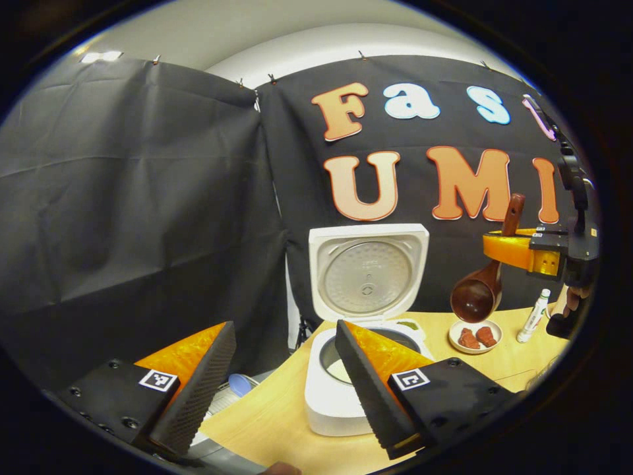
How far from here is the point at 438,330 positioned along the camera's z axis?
1.918 ft

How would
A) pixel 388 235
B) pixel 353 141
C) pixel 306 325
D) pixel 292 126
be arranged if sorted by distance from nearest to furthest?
pixel 388 235, pixel 353 141, pixel 292 126, pixel 306 325

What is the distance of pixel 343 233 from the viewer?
372mm

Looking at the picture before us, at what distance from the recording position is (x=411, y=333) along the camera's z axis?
379 mm

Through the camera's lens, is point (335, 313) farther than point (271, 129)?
No

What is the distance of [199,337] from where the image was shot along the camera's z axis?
0.103 m

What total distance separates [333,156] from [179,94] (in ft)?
2.498

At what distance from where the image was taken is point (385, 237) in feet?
1.227

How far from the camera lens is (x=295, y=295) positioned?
1152 mm

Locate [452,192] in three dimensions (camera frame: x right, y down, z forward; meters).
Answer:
(0.525, -0.188, 0.669)

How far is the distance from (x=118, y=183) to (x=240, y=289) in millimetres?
653

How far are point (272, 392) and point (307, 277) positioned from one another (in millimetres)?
768

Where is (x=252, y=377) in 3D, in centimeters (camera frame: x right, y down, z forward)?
(-34.0, 94.5, 94.8)

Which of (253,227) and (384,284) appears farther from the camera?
(253,227)

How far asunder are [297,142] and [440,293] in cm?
103.1

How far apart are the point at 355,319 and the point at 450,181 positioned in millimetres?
653

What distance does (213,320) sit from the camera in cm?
67.0

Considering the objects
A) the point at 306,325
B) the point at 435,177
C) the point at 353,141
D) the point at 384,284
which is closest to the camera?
the point at 384,284

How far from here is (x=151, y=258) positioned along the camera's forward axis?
18.26 inches

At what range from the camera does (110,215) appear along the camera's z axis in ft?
1.149

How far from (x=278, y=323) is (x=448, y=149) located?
1.263 meters

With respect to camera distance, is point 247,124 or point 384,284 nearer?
point 384,284

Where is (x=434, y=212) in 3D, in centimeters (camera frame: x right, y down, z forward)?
(46.3, -10.7, 72.2)
